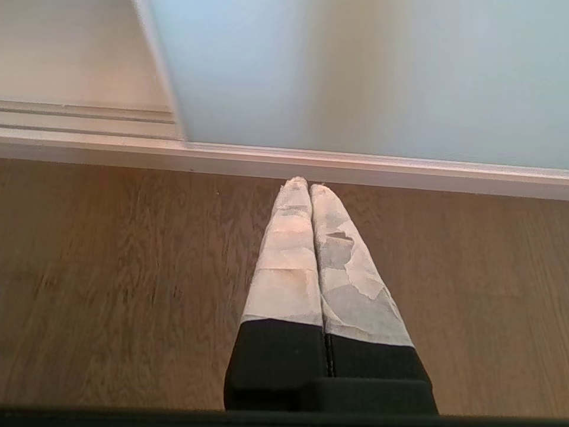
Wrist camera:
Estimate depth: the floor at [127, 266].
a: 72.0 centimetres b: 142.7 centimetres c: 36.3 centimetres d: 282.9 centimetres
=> a: 72.0 centimetres
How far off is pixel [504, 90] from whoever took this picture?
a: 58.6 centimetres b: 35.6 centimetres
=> a: 58.6 centimetres
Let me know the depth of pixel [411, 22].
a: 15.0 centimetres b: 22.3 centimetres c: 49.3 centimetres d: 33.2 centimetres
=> c: 49.3 centimetres
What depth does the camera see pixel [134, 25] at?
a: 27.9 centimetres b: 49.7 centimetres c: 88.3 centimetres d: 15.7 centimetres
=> c: 88.3 centimetres
